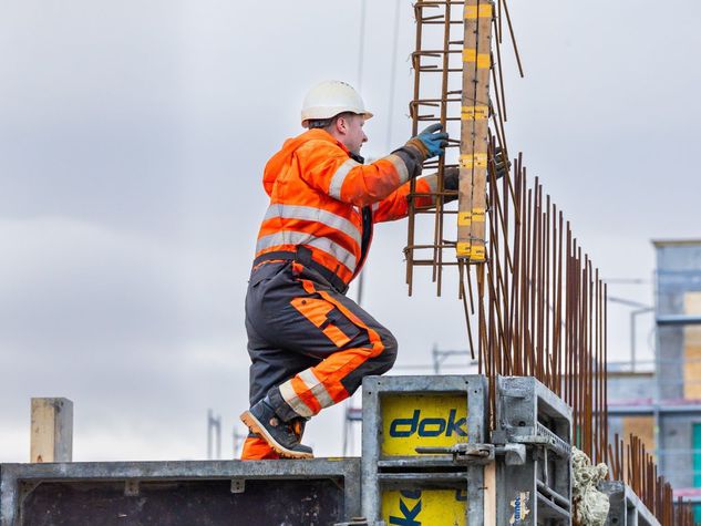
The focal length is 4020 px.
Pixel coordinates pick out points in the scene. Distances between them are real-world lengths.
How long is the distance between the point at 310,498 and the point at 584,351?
299 inches

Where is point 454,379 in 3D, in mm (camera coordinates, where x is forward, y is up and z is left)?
(17312, -501, -449)

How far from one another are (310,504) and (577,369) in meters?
7.22

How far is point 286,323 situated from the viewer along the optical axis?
19766mm

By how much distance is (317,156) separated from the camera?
785 inches

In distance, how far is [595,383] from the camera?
26621 millimetres

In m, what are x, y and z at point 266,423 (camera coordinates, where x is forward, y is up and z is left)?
(19.49, -0.78, 0.41)

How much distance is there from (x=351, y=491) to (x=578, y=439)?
20.8 feet

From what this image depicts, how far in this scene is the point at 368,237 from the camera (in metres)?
21.2

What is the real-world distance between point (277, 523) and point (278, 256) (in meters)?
2.22

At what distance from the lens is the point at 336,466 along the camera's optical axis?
1773 cm

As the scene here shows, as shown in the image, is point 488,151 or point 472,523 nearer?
point 472,523

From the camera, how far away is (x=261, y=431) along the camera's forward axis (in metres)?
19.5

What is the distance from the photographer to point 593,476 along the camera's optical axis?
69.5ft

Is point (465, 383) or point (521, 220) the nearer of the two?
point (465, 383)

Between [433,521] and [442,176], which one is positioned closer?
[433,521]

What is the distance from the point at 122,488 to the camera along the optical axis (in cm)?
1844

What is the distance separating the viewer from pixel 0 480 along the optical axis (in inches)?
728

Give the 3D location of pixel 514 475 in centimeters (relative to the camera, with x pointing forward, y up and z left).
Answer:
(1745, -92, -71)

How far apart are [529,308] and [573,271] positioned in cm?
328

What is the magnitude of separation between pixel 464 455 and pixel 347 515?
0.79 m
